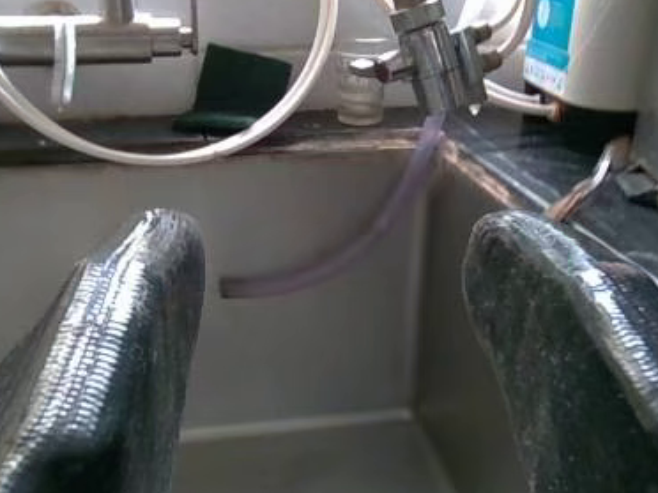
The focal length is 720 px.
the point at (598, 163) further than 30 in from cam No
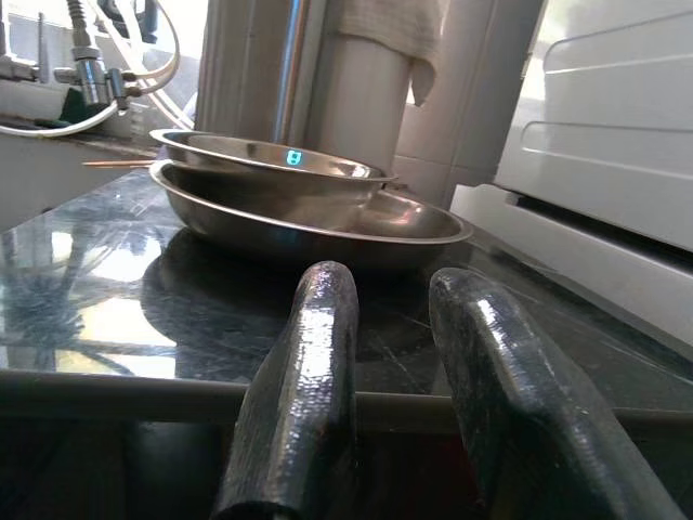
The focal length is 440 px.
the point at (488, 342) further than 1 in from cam Yes
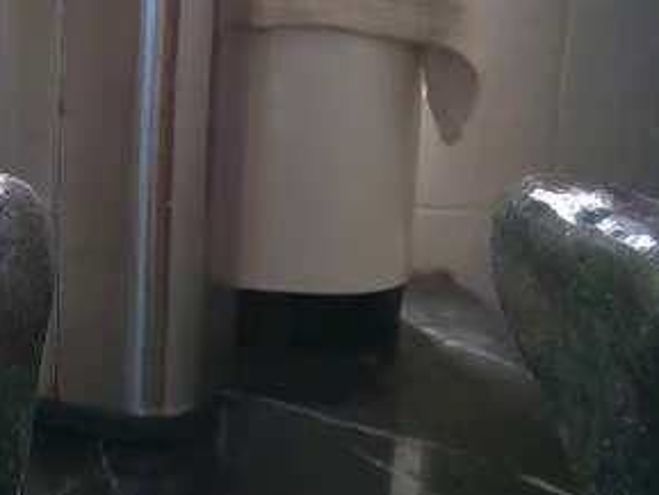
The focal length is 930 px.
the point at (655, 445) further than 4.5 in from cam No
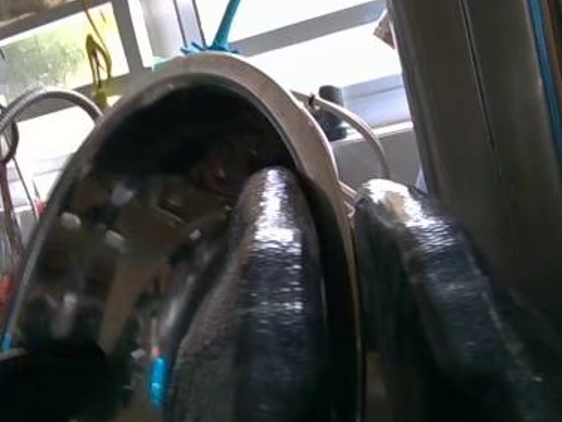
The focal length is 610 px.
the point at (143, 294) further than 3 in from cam Yes
